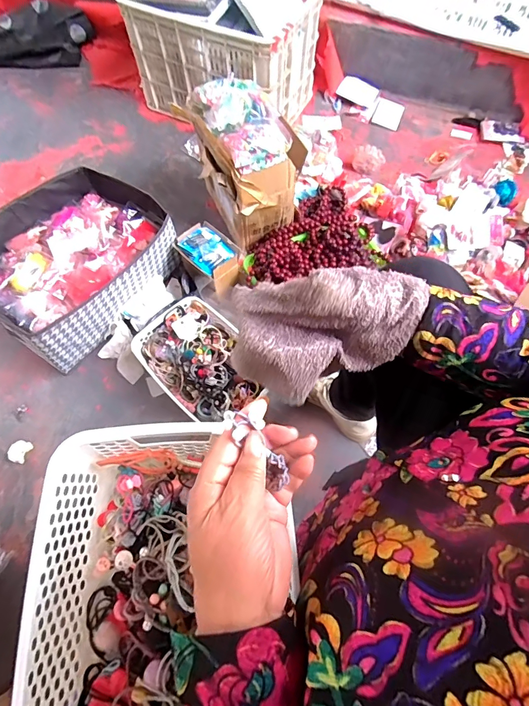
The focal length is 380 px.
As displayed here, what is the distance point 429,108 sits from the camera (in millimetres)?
1278

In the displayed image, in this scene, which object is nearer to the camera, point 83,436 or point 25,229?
point 83,436

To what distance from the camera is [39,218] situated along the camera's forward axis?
3.127 ft

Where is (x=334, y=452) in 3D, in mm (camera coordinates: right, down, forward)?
(149, 214, 810)

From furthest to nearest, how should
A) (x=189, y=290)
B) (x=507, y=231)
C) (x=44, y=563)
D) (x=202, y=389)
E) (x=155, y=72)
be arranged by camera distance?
1. (x=155, y=72)
2. (x=507, y=231)
3. (x=189, y=290)
4. (x=202, y=389)
5. (x=44, y=563)

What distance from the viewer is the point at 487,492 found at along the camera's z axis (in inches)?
8.41

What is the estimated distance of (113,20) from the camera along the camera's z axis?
1.485 m

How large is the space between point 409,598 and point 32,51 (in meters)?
1.990

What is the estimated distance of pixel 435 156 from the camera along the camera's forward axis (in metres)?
1.213

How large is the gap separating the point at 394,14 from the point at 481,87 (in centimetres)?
36.3

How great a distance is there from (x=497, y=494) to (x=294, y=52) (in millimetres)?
1308

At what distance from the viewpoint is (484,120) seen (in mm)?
1233

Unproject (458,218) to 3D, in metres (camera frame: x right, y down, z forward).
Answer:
(0.491, -0.340, 0.955)

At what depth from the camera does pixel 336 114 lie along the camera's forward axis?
4.364 feet

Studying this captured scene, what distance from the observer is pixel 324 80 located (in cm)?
132.2

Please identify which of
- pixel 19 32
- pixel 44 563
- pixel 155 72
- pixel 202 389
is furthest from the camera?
pixel 19 32

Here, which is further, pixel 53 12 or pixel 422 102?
pixel 53 12

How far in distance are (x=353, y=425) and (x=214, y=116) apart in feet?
2.361

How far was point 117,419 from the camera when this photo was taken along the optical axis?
85.7 centimetres

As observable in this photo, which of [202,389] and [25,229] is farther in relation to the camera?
[25,229]

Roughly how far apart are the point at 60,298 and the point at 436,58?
4.460 ft

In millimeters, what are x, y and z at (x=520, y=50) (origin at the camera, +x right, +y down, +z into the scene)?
(786, -929, 1158)

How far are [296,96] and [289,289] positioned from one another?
4.098ft
